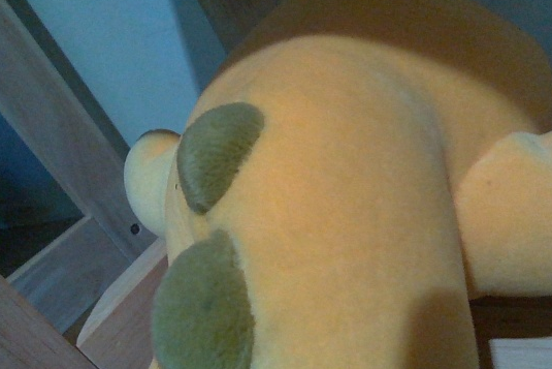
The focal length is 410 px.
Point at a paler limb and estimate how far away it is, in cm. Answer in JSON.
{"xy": [541, 219], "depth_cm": 9.2}
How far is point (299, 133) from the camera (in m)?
0.070
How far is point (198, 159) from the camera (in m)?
0.067
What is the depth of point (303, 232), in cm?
6.4
